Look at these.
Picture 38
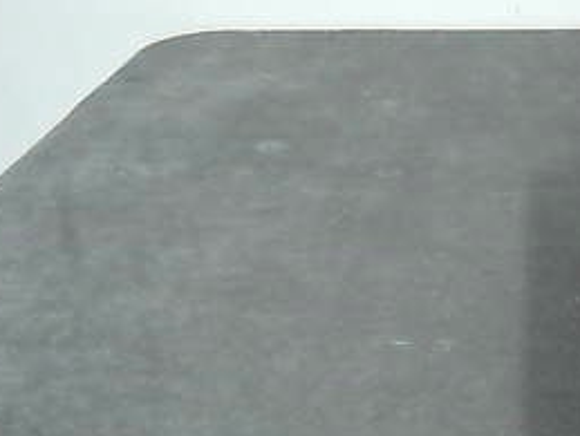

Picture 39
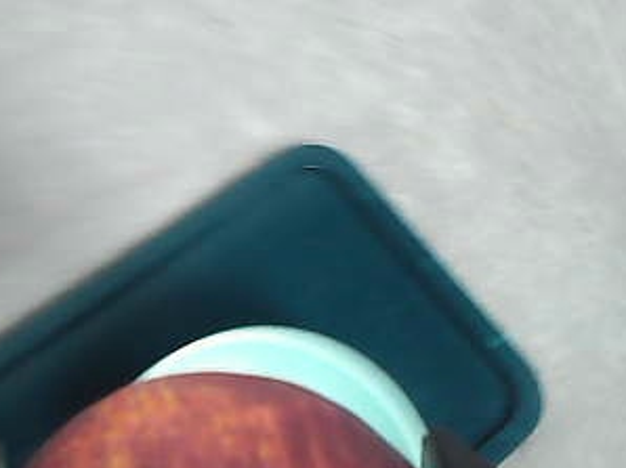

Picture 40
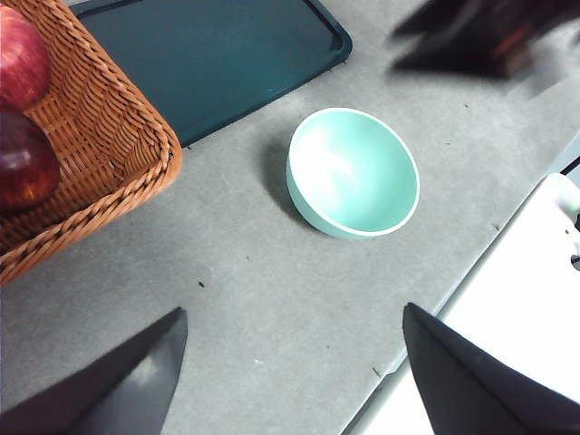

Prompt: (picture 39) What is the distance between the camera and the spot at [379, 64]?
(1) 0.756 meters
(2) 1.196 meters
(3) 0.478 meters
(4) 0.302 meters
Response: (3)

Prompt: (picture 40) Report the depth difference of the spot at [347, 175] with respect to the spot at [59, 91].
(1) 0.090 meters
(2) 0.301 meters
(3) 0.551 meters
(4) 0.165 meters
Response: (1)

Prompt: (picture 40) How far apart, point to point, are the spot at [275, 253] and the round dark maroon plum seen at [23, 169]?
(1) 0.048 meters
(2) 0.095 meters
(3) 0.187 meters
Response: (3)

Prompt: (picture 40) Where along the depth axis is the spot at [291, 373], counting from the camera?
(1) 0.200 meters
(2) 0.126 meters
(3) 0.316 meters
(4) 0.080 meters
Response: (3)

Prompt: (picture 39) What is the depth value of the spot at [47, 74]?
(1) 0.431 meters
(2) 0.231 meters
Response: (1)

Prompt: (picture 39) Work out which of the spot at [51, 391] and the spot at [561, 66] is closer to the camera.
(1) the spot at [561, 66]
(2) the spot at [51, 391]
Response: (2)

